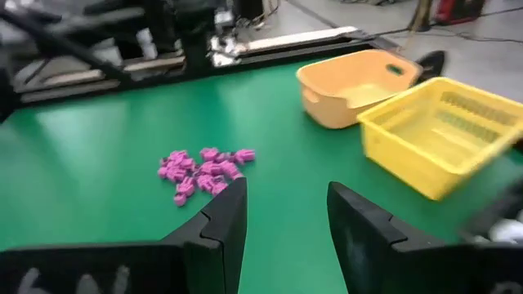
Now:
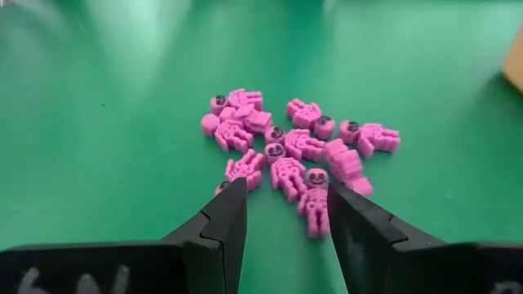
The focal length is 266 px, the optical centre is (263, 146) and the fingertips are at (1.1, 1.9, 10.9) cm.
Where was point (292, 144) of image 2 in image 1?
[205, 169]
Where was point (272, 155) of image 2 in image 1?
[197, 176]
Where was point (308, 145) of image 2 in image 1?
[213, 167]
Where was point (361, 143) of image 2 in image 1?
[237, 159]
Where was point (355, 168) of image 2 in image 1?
[236, 171]
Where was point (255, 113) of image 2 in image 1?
[184, 160]
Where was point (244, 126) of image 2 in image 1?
[181, 168]
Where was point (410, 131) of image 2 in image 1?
[262, 148]
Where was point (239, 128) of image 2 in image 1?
[178, 169]
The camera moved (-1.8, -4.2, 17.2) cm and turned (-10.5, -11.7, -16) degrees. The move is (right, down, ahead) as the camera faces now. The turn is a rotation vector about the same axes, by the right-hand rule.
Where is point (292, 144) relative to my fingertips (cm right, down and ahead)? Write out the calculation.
Same point in image 1: (205, 169)
Lens distortion: small
Without the rotation = (205, 169) rotated by (10.5, 11.7, 16) degrees = (262, 111)
Disparity in y = 111 - 144 = -33 px
Pixels from centre = 111 - 146 = -35 px
Depth = (focal length * move down - pixels from centre * move ahead) / disparity = (266 * (-4.2) - (-35) * 17.2) / (-33) = (-1117.2 - (-602)) / (-33) = -515.2 / (-33) = 15.6 cm
Right of the camera = (x - centre x) * depth / focal length = (292 - 263) * 15.6 / 266 = 1.7 cm
Down from the camera = (y - centre y) * depth / focal length = (144 - 146) * 15.6 / 266 = -0.1 cm
Offset = (right, down, depth) - fingertips = (1.7, -0.1, 15.6) - (1.1, 1.9, 10.9) = (0.6, -2.0, 4.7) cm
If I closed now, would that point be between the fingertips? no
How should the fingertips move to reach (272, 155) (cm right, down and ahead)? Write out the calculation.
Same point in image 1: (197, 176)
Lens distortion: small
Without the rotation = (197, 176) rotated by (10.5, 11.7, 16) degrees = (253, 116)
Disparity in y = 116 - 155 = -39 px
Pixels from centre = 116 - 146 = -30 px
Depth = (focal length * move down - pixels from centre * move ahead) / disparity = (266 * (-4.2) - (-30) * 17.2) / (-39) = (-1117.2 - (-516)) / (-39) = -601.2 / (-39) = 15.4 cm
Right of the camera = (x - centre x) * depth / focal length = (272 - 263) * 15.4 / 266 = 0.5 cm
Down from the camera = (y - centre y) * depth / focal length = (155 - 146) * 15.4 / 266 = 0.5 cm
Offset = (right, down, depth) - fingertips = (0.5, 0.5, 15.4) - (1.1, 1.9, 10.9) = (-0.6, -1.4, 4.5) cm
If I closed now, would that point be between the fingertips? no
